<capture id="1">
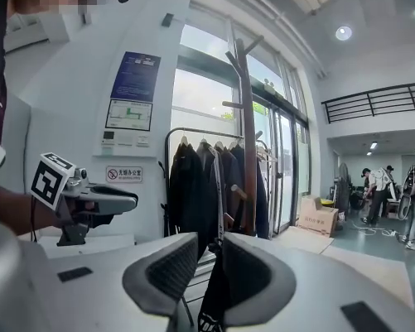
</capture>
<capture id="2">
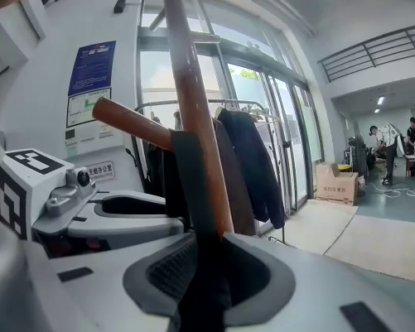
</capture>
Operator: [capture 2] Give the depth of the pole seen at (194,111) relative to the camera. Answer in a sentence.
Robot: It's 0.12 meters away.
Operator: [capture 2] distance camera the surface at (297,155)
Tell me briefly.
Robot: Depth: 1.90 meters.
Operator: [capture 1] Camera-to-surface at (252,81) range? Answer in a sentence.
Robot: I'd say 1.71 meters.
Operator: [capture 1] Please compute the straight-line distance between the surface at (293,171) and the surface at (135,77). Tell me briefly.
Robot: Close to 2.97 meters.
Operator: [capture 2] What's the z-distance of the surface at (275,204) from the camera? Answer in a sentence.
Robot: I'd estimate 0.59 meters.
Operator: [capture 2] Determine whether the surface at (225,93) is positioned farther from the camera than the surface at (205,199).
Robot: yes
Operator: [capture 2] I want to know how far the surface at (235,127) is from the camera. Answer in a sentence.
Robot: I'd say 0.66 meters.
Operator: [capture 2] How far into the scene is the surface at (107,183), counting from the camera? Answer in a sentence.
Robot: I'd say 0.61 meters.
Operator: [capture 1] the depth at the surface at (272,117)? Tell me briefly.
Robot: 1.99 meters.
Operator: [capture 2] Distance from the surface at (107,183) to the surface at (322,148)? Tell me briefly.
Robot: Just about 3.89 meters.
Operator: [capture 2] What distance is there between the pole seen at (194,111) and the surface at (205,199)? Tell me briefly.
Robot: Around 0.09 meters.
